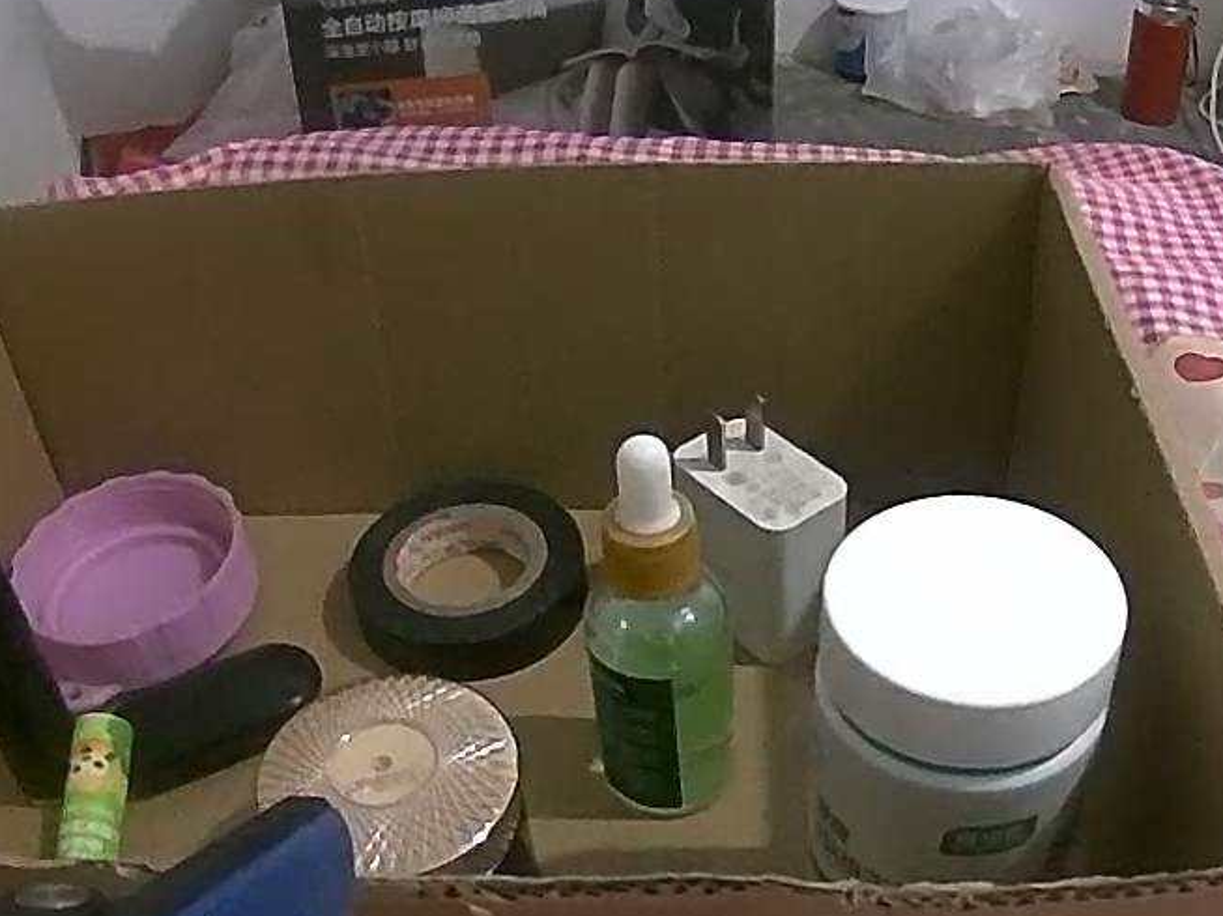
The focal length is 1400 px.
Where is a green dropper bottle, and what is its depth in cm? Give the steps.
Location: (657, 655)
Edges: (584, 636), (729, 615)
Span in the image = sqrt((729 - 584)^2 + (636 - 615)^2) = 147 px
Physical span: about 3.1 cm
Distance = focal length * physical span / span in the image = 1400 * 3.1 / 147 = 29.5 cm
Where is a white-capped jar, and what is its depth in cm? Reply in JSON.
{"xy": [965, 683], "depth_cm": 21.3}
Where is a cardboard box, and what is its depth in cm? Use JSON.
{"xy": [1167, 543], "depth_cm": 25.9}
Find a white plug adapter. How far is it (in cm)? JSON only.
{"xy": [765, 528], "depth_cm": 34.1}
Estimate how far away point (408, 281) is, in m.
0.37
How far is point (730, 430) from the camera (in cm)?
36.8
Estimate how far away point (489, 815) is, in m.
0.27
